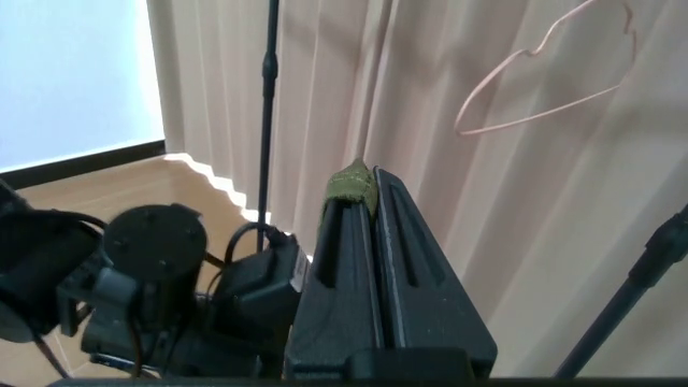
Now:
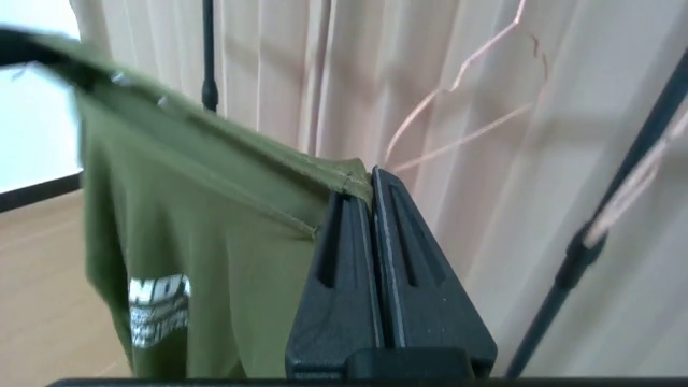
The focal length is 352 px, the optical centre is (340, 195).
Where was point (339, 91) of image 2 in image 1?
[397, 70]
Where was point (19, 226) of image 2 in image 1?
[86, 191]
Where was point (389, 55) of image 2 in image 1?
[454, 32]
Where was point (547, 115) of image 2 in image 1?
[629, 100]
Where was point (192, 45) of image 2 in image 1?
[252, 22]
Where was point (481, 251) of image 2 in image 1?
[536, 245]
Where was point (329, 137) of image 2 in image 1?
[383, 117]
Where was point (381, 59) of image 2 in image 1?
[444, 37]
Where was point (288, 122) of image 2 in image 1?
[342, 101]
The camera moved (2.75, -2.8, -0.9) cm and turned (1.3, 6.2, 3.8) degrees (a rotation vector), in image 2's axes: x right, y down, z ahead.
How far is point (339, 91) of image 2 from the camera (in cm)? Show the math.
Same point in image 1: (397, 70)
Lens distortion: small
Without the rotation = (397, 70) rotated by (-1.3, -6.2, -3.8) degrees = (350, 78)
Parallax in y = 78 - 91 = -13 px
Pixels from centre = 78 - 195 = -117 px
Depth = (focal length * move down - pixels from centre * move ahead) / parallax = (352 * (-2.8) - (-117) * (-0.9)) / (-13) = (-985.6 - 105.3) / (-13) = -1090.9 / (-13) = 83.9 cm
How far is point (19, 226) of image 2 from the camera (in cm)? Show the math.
Same point in image 1: (86, 191)
Lens distortion: small
Without the rotation = (86, 191) rotated by (-1.3, -6.2, -3.8) degrees = (23, 219)
Parallax in y = 219 - 226 = -7 px, too small to triangulate
Estimated depth: about 146.8 cm
